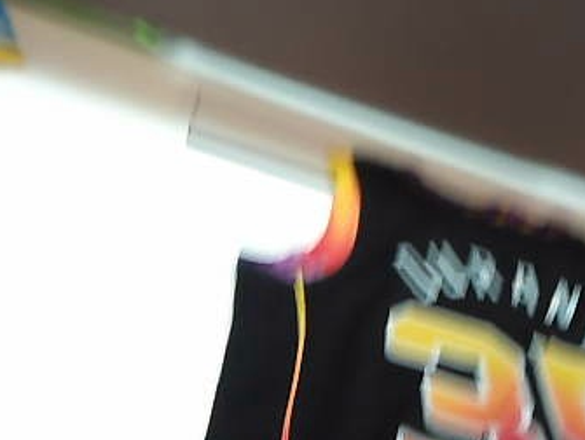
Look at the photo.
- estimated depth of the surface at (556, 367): 54.7 cm.
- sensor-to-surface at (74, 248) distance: 47.4 cm.
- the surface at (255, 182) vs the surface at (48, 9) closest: The surface at (255, 182).
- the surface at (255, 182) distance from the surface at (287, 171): 4.0 cm.
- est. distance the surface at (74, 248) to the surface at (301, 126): 29.5 cm.
